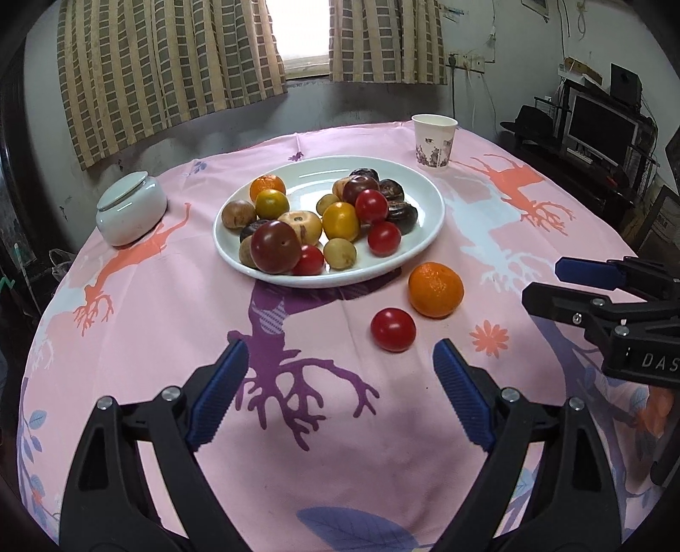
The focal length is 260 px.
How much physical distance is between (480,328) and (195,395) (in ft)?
0.635

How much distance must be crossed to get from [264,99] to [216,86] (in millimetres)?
182

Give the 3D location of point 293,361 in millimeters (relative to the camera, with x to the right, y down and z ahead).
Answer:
(-33, 66, 178)

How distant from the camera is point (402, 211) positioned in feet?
0.813

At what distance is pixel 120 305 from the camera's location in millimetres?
222

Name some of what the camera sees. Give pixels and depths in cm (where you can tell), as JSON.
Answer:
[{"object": "white plate", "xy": [425, 238]}, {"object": "pink tablecloth", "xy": [170, 331], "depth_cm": 19.9}, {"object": "cherry tomato", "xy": [392, 329], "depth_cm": 16.8}, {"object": "monitor", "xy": [599, 123]}]

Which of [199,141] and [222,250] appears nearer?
[222,250]

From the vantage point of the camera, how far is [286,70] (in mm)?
738

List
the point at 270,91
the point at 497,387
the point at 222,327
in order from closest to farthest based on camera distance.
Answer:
the point at 497,387, the point at 222,327, the point at 270,91

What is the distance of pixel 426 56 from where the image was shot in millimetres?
672

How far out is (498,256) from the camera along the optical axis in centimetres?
23.3

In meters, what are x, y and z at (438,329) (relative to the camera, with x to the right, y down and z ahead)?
(0.076, 0.046, 0.187)

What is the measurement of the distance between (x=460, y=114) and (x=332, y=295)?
1.173 meters

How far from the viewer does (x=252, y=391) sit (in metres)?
0.162

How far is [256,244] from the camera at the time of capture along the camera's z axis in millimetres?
179

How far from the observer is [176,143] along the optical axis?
790 mm

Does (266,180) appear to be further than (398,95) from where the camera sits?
No

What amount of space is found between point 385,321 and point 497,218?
213mm
